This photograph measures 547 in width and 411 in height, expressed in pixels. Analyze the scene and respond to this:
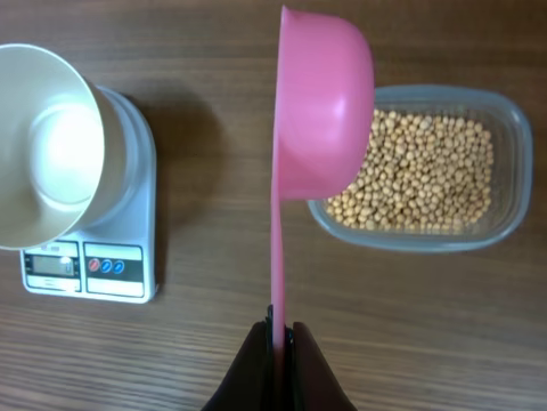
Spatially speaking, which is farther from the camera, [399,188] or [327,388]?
[399,188]

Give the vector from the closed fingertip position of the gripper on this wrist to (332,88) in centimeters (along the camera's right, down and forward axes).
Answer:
(1.4, -6.6, 0.5)

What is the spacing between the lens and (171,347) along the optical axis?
388mm

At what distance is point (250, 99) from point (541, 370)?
1.199ft

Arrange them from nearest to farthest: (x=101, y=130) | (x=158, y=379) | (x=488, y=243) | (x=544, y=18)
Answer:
(x=488, y=243)
(x=101, y=130)
(x=544, y=18)
(x=158, y=379)

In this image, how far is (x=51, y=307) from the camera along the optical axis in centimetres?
41.5

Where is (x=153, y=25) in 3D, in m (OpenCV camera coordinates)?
(-0.126, -0.189, 0.388)

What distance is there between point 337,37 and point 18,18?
1.543 feet

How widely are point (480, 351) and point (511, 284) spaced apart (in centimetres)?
6.6

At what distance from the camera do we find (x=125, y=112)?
359 mm

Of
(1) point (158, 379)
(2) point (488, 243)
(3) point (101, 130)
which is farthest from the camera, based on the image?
(1) point (158, 379)

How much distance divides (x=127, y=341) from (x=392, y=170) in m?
0.324

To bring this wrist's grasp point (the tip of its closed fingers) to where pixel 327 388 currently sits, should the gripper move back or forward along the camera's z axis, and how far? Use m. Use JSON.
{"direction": "back", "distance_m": 0.033}

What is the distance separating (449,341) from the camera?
334 mm

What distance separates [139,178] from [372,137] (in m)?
0.223

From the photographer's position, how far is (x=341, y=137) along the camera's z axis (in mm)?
103

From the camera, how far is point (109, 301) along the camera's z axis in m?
0.401

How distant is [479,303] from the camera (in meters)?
0.329

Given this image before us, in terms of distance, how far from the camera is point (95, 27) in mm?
401

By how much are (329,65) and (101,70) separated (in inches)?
14.83

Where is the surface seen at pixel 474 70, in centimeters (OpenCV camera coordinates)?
(18.2, -12.2, 32.8)

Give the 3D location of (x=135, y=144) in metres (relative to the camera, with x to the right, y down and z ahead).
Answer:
(-0.131, -0.058, 0.353)

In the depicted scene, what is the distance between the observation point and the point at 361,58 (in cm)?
10.3

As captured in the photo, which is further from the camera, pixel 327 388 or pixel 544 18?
pixel 544 18

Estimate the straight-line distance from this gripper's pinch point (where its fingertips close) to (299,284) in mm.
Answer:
270

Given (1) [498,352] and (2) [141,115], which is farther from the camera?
(2) [141,115]

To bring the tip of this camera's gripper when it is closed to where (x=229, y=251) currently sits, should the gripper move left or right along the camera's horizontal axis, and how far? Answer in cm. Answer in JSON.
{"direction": "left", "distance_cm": 4.6}
